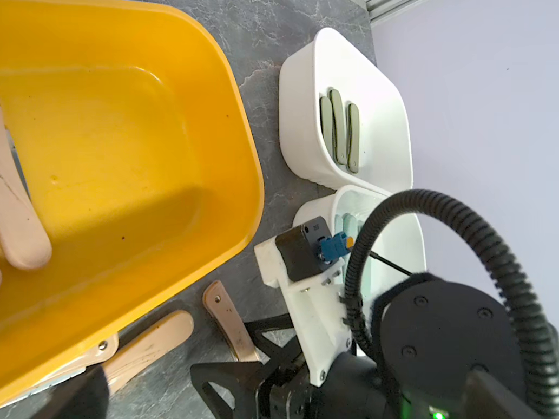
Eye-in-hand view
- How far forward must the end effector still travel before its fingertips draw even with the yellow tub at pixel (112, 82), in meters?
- About 0.217 meters.
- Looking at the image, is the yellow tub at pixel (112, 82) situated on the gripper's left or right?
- Easy: left.
